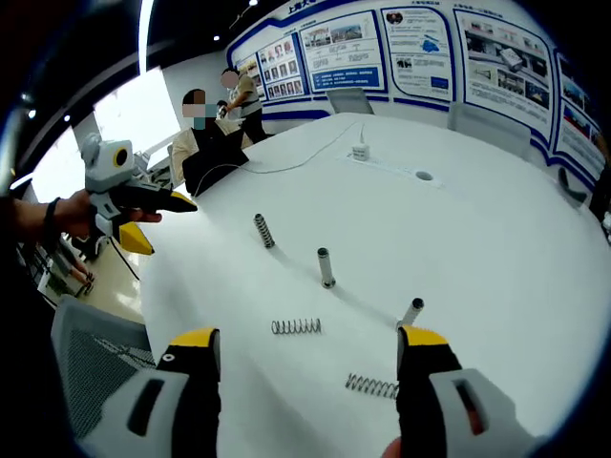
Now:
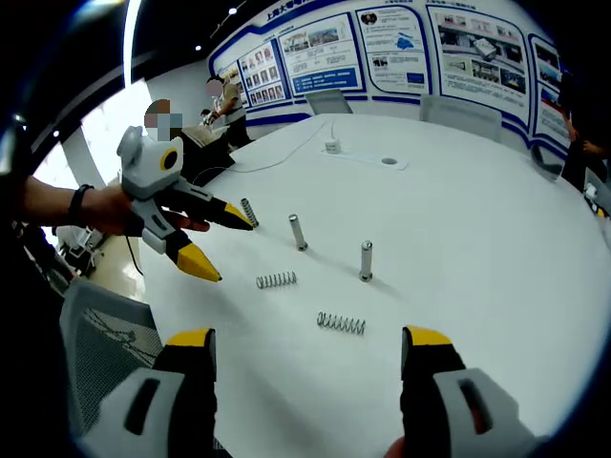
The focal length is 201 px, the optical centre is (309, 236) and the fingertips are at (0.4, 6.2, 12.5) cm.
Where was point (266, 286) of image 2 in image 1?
[283, 332]
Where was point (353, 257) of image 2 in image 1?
[389, 300]
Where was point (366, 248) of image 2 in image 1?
[416, 307]
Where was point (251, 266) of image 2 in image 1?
[264, 299]
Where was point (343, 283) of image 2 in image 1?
[375, 335]
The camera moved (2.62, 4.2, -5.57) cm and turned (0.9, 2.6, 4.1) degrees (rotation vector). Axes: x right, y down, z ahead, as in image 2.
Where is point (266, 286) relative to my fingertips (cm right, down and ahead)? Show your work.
In image 1: (283, 332)
Lens distortion: too large to triangulate
Depth ≈ 25.7 cm
Right of the camera ≈ -5.7 cm
Down from the camera ≈ 6.7 cm
Offset = (right, down, depth) - fingertips = (-5.7, 6.7, 25.7) - (0.4, 6.2, 12.5) = (-6.1, 0.5, 13.2) cm
Would the fingertips close on that exact spot? no
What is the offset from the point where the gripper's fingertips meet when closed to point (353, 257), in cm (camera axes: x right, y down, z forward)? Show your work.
In image 1: (389, 300)
Lens distortion: too large to triangulate
Depth ≈ 26.6 cm
Right of the camera ≈ 6.0 cm
Down from the camera ≈ 2.8 cm
Offset = (right, down, depth) - fingertips = (6.0, 2.8, 26.6) - (0.4, 6.2, 12.5) = (5.6, -3.4, 14.1) cm
Would the fingertips close on that exact spot? no
